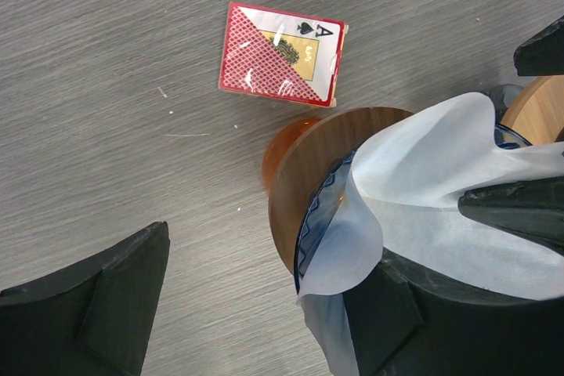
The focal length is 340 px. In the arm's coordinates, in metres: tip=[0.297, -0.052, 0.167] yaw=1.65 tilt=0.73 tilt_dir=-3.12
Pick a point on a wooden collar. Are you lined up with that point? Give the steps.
Wooden collar: pixel (308, 180)
Where the gripper would land if lowered straight down: (244, 184)
Gap right in the picture ≈ 0.028 m
Gap up in the picture ≈ 0.021 m
Picture right, in the arm's axes = (cos(yaw), sin(yaw)) = (cos(1.65), sin(1.65)) = (-0.079, 0.997)
Picture up, in the arm's axes = (-sin(yaw), cos(yaw)) = (-0.997, -0.079)
Move = gap right × picture right + gap up × picture up = 0.028 × (-0.079, 0.997) + 0.021 × (-0.997, -0.079) = (-0.023, 0.026) m
Target = tip + move = (0.297, -0.052) + (-0.023, 0.026) = (0.274, -0.026) m
Length of the move = √((-0.023)² + 0.026²) = 0.035 m
Lined up (within 0.02 m)? 0.035 ≥ 0.02, so no
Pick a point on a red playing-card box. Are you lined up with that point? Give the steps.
Red playing-card box: pixel (280, 53)
Where the gripper would land if lowered straight down: (244, 184)
Gap right in the picture ≈ 0.028 m
Gap up in the picture ≈ 0.106 m
Picture right, in the arm's axes = (cos(yaw), sin(yaw)) = (cos(1.65), sin(1.65)) = (-0.079, 0.997)
Picture up, in the arm's axes = (-sin(yaw), cos(yaw)) = (-0.997, -0.079)
Move = gap right × picture right + gap up × picture up = 0.028 × (-0.079, 0.997) + 0.106 × (-0.997, -0.079) = (-0.108, 0.020) m
Target = tip + move = (0.297, -0.052) + (-0.108, 0.020) = (0.189, -0.032) m
Length of the move = √((-0.108)² + 0.020²) = 0.110 m
Lined up (within 0.02 m)? 0.110 ≥ 0.02, so no
